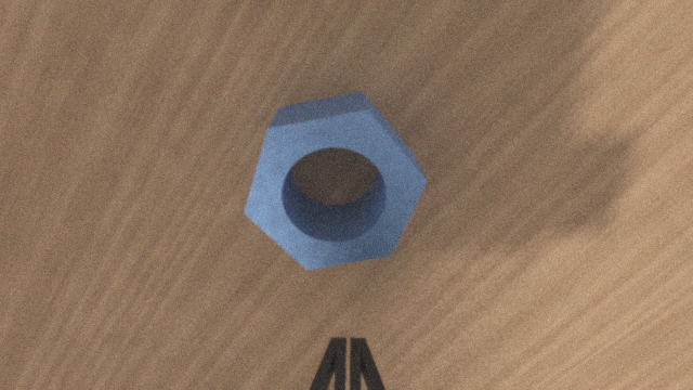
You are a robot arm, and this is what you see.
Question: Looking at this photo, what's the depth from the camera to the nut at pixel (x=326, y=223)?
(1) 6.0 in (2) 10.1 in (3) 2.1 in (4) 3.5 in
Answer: 4

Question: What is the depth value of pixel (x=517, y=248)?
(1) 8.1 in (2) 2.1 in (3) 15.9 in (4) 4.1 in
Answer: 4

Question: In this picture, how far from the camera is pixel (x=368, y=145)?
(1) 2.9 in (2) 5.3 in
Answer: 1

